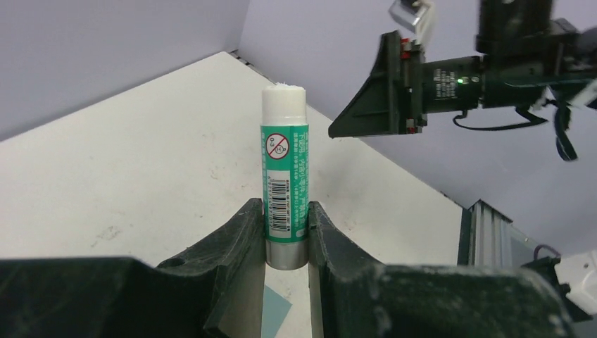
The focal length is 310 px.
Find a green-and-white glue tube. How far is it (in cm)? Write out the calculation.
Pixel: (284, 127)
Edge pixels: (263, 177), (308, 176)
Size in pixels = sqrt((308 - 263)**2 + (177 - 176)**2) = 45 px
Real size ~ 1.8 cm
Distance = focal length * real size / size in pixels = 310 * 1.8 / 45 = 12.4 cm
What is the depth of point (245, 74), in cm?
74.0
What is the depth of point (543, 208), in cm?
69.4
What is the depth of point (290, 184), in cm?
11.7
